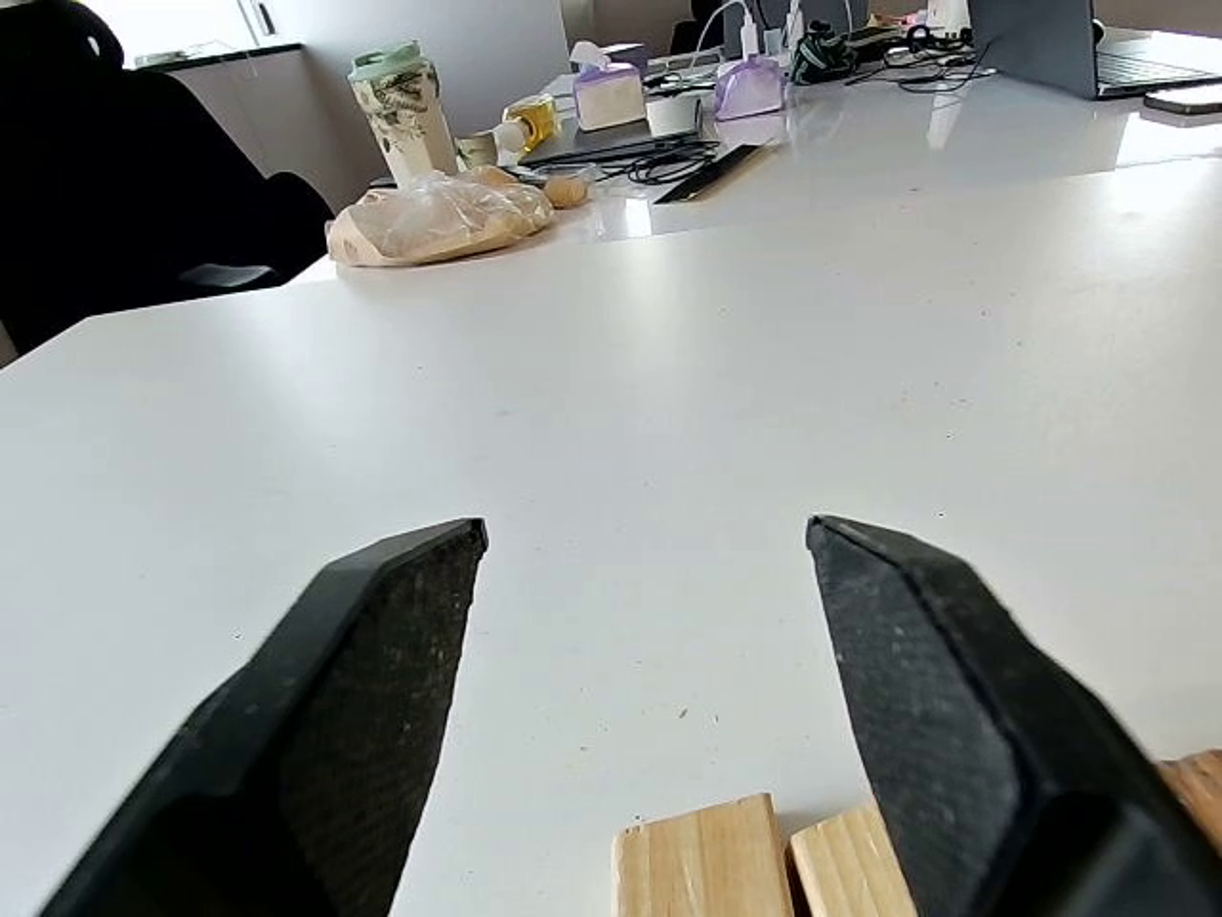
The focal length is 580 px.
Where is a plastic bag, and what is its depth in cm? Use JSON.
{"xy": [443, 218], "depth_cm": 57.4}
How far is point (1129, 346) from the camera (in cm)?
28.5
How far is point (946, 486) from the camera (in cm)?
23.4
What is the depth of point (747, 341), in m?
0.361
